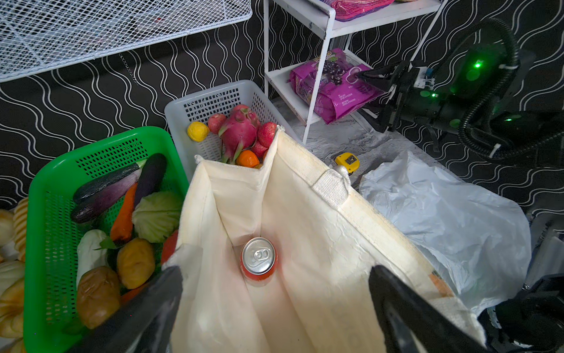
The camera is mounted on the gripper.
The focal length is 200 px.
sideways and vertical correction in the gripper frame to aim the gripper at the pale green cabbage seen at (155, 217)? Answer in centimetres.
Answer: Go 22.9 cm left and 16.6 cm down.
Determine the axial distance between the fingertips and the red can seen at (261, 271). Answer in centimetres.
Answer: Still 13.4 cm.
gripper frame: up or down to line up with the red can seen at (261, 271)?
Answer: It's down in the gripper's frame.
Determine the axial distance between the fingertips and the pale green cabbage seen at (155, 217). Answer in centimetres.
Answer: Still 23.8 cm.
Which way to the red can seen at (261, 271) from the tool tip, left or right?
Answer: It's left for the red can seen at (261, 271).
